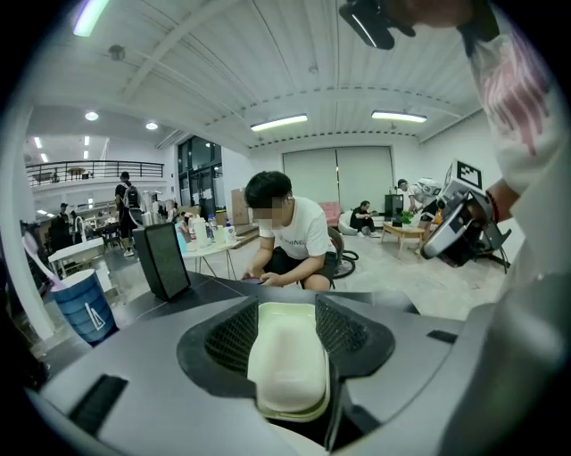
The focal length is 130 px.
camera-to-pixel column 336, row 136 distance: 3.48 meters
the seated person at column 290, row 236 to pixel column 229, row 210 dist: 4.61 meters
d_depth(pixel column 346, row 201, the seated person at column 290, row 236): 3.22 meters
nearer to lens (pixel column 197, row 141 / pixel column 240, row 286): Pixel column 240, row 286
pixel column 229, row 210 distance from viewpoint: 4.76 meters
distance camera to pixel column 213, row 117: 2.15 meters
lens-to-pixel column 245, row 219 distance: 4.49 meters
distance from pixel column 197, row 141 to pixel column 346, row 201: 6.66 meters
